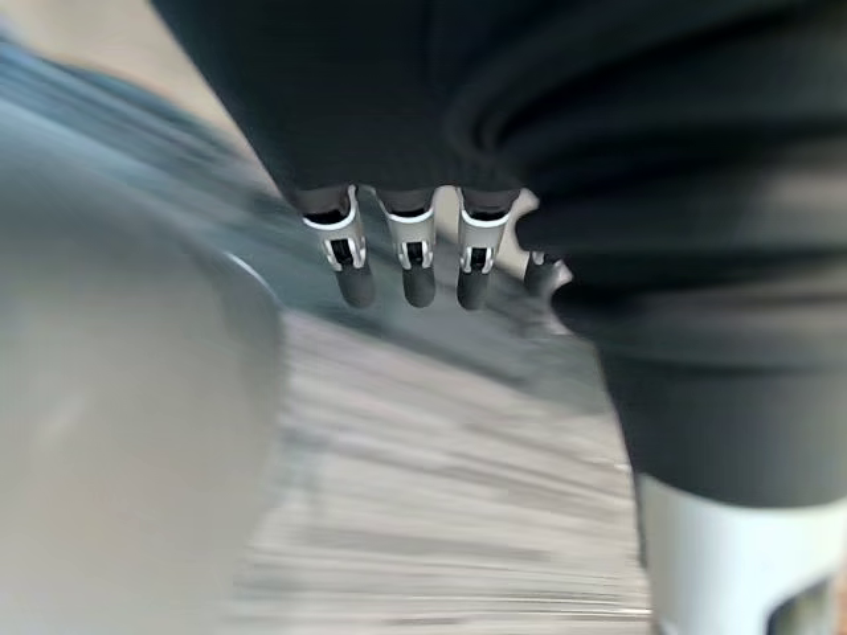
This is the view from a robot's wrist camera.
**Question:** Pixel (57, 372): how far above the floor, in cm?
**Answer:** About 38.7 cm

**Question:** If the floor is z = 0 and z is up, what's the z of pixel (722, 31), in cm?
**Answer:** About 51.7 cm

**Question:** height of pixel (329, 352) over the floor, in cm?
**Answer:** About 0.0 cm

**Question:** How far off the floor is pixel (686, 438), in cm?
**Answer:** About 50.3 cm

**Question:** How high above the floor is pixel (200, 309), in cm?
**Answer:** About 35.7 cm

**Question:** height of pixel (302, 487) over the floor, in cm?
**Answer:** About 0.0 cm

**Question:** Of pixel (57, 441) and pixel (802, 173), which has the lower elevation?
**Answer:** Pixel (57, 441)

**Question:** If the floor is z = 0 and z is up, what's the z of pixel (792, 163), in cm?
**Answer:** About 51.8 cm

